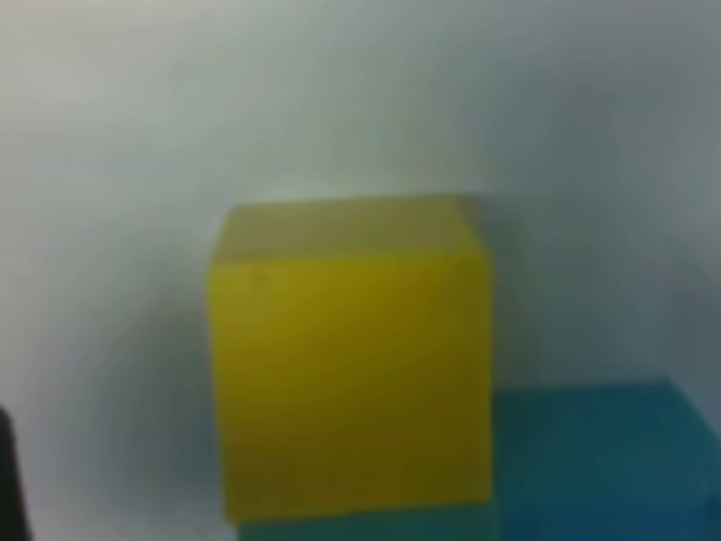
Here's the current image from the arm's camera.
| the yellow cube seen at (351, 304) depth estimate | 142 millimeters |
| gripper opening for the yellow cube seen at (351, 304) | 39 millimeters |
| the sky blue block seen at (621, 495) observed depth | 156 millimeters |
